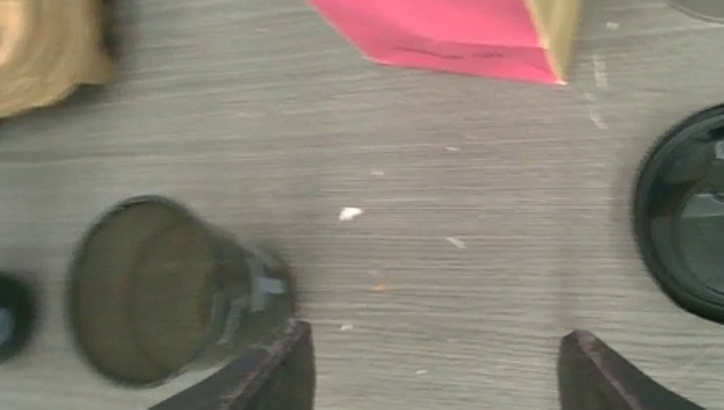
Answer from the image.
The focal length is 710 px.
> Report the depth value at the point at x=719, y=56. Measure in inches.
About 13.0 inches.
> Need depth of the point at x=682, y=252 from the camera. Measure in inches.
The camera is 11.4 inches from the point at x=682, y=252.
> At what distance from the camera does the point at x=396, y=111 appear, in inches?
15.7 inches from the camera.
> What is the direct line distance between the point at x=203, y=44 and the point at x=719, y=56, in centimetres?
About 30.3 centimetres apart.
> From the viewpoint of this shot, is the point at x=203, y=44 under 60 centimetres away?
Yes
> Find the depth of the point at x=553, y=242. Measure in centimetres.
Roughly 34.8 centimetres from the viewpoint.
